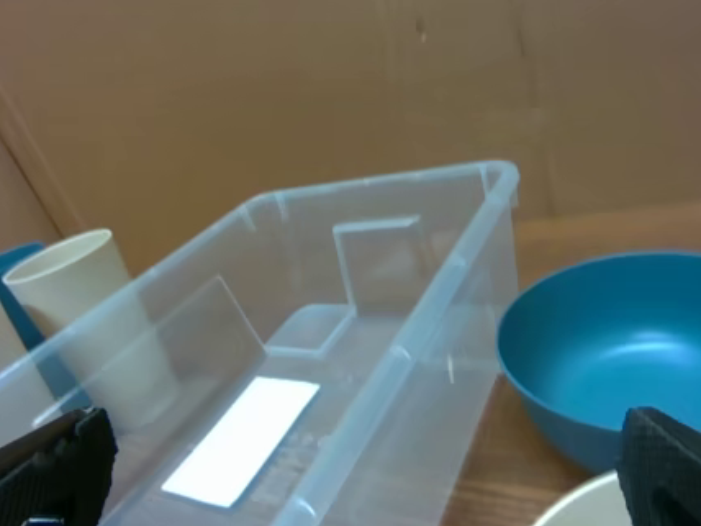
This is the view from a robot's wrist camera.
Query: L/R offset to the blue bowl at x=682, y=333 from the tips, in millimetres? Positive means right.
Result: 216
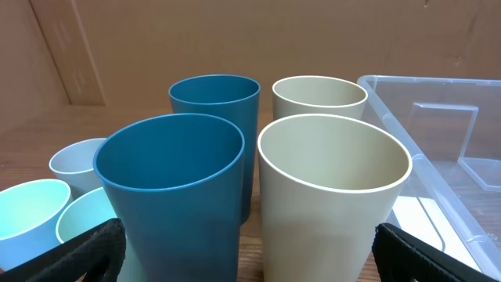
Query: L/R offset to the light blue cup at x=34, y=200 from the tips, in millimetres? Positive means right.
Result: -223
